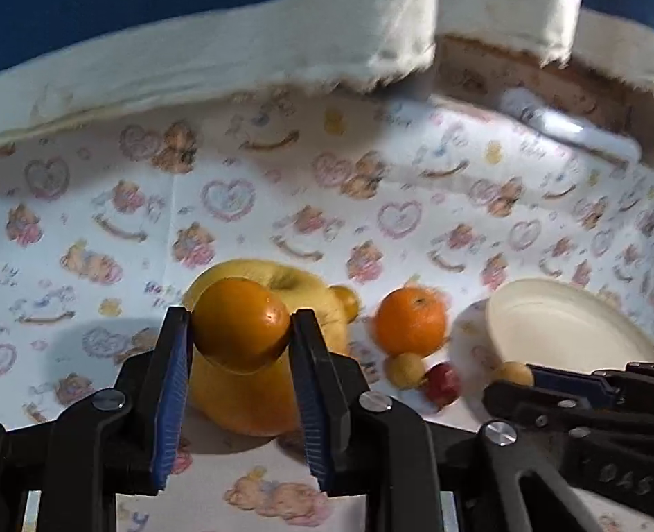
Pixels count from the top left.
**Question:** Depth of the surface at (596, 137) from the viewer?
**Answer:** 32.2 cm.

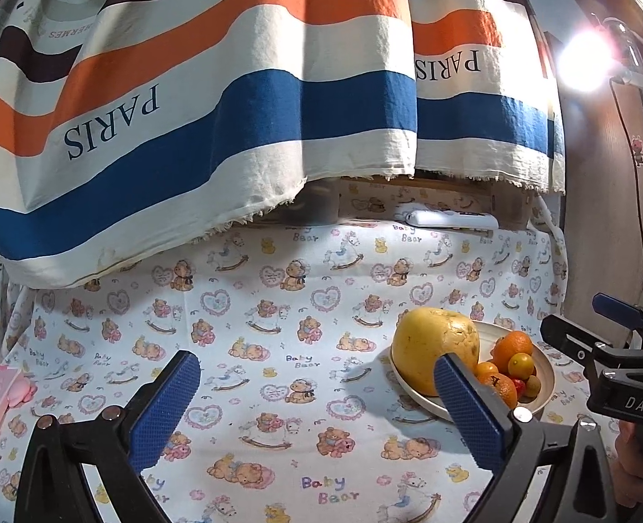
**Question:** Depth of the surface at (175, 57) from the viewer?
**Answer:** 20.2 cm.

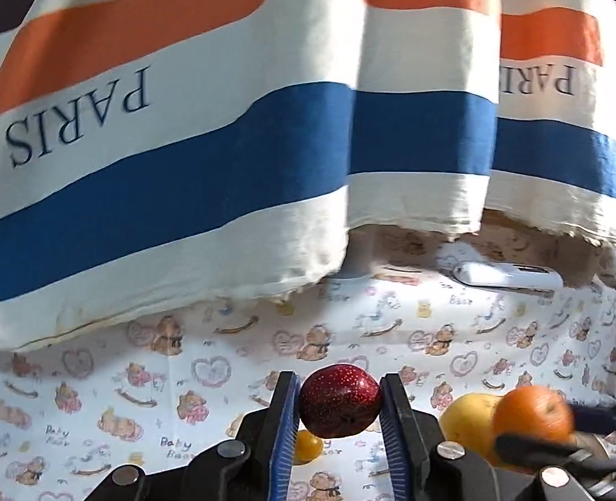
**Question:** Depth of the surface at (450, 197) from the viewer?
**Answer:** 24.5 cm.

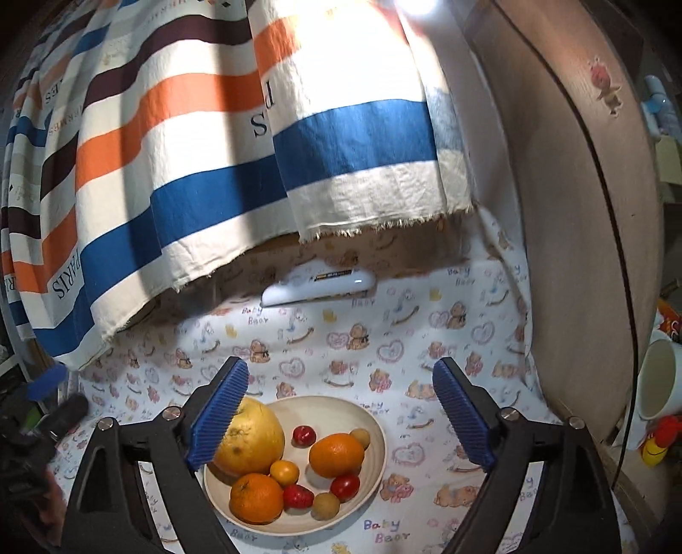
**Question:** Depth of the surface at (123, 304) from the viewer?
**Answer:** 23.9 cm.

